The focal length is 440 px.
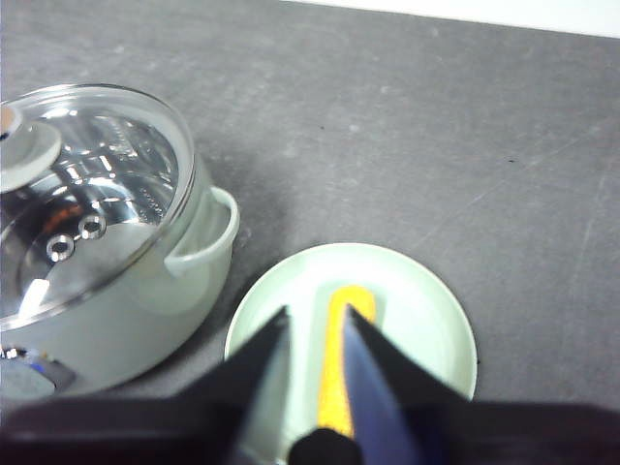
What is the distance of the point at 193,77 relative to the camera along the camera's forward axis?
0.630m

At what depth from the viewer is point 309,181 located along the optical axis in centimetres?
49.5

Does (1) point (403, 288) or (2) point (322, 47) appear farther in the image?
(2) point (322, 47)

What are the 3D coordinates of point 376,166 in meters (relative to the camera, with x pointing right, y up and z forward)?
(0.067, 0.075, 0.502)

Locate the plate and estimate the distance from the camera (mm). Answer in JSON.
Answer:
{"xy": [426, 310], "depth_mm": 381}

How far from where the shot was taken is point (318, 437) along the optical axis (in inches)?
4.75

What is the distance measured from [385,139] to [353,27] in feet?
0.840

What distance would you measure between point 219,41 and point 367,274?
0.477 m

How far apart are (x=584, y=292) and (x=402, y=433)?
391 millimetres

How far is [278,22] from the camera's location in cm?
70.3

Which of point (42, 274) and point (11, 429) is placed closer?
point (11, 429)

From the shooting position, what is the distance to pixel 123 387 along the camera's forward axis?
36.7cm

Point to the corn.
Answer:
[339, 359]

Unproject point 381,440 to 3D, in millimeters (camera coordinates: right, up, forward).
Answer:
(12, -40, 85)

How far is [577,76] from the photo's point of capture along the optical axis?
572 millimetres

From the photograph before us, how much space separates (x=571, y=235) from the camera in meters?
0.427

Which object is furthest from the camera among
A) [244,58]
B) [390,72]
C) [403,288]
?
[244,58]

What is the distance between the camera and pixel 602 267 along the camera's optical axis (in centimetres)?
40.4

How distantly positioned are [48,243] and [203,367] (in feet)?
0.613
